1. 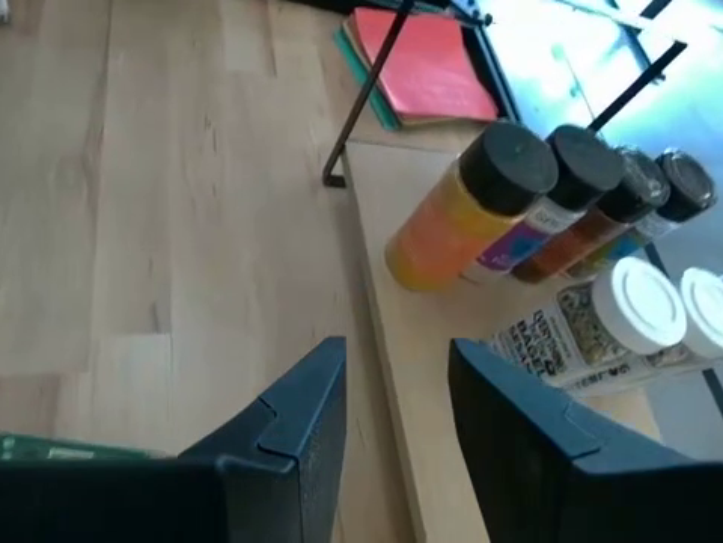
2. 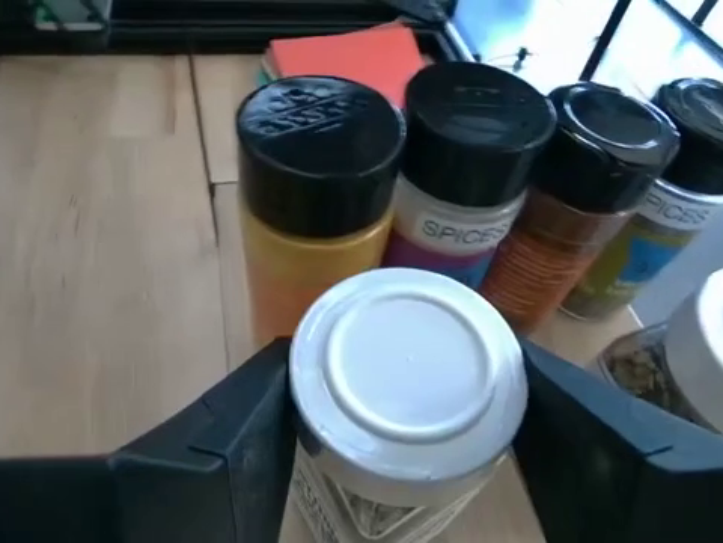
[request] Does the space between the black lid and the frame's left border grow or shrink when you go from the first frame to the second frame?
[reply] shrink
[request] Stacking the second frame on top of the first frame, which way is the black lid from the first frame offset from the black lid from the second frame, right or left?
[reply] right
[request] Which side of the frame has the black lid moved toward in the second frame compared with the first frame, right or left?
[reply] left
